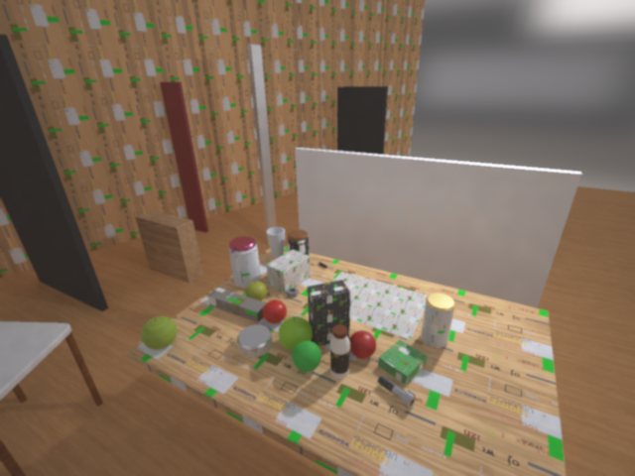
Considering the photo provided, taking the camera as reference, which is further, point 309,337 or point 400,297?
point 400,297

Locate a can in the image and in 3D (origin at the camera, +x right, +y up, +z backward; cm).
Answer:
[437, 320], at (27.8, -19.3, -78.1)

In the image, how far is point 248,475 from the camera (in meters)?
1.274

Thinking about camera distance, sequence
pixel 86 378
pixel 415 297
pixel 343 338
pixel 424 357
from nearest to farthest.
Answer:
pixel 343 338, pixel 424 357, pixel 415 297, pixel 86 378

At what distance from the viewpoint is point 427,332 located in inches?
31.96

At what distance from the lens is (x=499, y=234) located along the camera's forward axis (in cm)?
111.2

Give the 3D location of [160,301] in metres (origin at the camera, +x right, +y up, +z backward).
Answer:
(-1.065, -0.433, -2.270)

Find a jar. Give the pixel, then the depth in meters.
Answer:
[244,261], 1.018 meters

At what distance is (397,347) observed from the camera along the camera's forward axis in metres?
0.788

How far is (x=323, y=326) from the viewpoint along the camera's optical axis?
31.95 inches

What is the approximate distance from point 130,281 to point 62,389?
0.970m

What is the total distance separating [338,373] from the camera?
737mm

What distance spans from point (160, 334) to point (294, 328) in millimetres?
322

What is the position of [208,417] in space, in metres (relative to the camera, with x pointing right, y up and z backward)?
(-0.484, -0.802, -1.492)

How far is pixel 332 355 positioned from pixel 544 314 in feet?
2.045

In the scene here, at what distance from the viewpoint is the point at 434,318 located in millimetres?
783

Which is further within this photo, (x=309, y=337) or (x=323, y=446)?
(x=309, y=337)

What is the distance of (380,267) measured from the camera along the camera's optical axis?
4.555ft

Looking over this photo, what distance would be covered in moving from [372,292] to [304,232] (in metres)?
0.322

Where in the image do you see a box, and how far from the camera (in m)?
[328,309], 0.794 m
